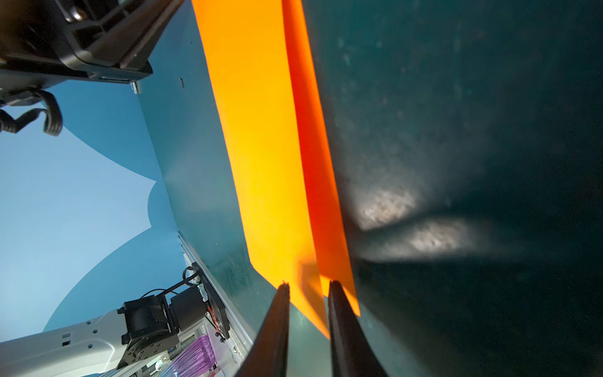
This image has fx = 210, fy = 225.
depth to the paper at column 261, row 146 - 4.5 in
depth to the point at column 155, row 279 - 25.4 in
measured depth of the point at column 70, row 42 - 4.4 in
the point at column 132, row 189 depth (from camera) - 23.3 in
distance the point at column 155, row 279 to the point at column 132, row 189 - 10.6 in
